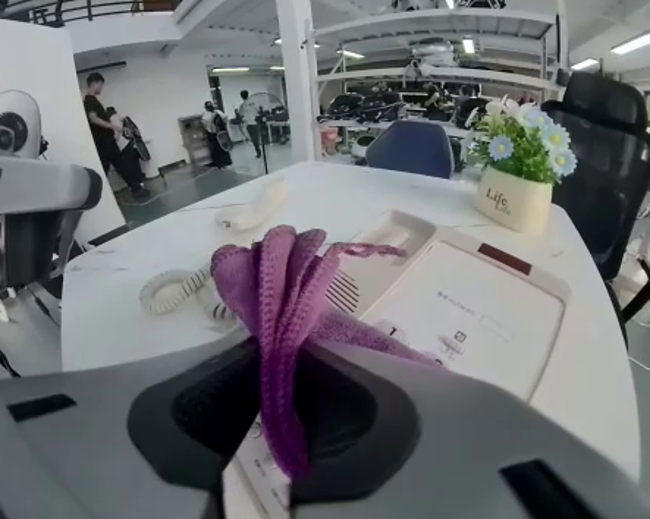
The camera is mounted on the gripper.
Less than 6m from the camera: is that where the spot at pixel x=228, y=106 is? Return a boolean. True
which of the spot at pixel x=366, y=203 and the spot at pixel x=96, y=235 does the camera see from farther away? The spot at pixel x=96, y=235.
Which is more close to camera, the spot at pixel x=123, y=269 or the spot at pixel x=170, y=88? The spot at pixel x=123, y=269.
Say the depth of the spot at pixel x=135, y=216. Approx. 2.2m.
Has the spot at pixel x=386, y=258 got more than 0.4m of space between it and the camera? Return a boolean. False
